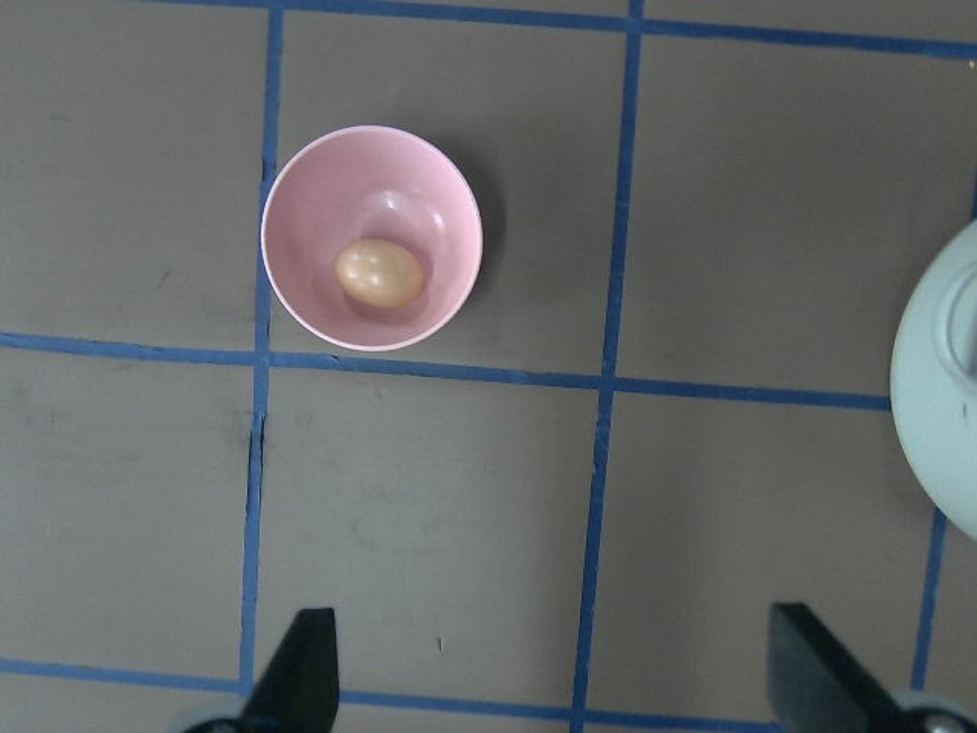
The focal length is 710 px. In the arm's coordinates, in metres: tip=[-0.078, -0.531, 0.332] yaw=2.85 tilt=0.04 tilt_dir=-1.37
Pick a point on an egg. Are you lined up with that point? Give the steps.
Egg: at (379, 274)
Spot straight below the gripper: (520, 418)
Gap right in the picture ≈ -0.089 m
Gap up in the picture ≈ 0.099 m
Picture right, in the arm's axes = (cos(yaw), sin(yaw)) = (cos(2.85), sin(2.85)) = (-0.958, 0.287)
Picture up, in the arm's axes = (-sin(yaw), cos(yaw)) = (-0.287, -0.958)
Move = gap right × picture right + gap up × picture up = -0.089 × (-0.958, 0.287) + 0.099 × (-0.287, -0.958) = (0.057, -0.120) m
Goal = tip + move = (-0.078, -0.531) + (0.057, -0.120) = (-0.021, -0.651) m
Distance to move = √(0.057² + (-0.120)²) = 0.133 m
Lined up (within 0.02 m)? 0.133 ≥ 0.02, so no
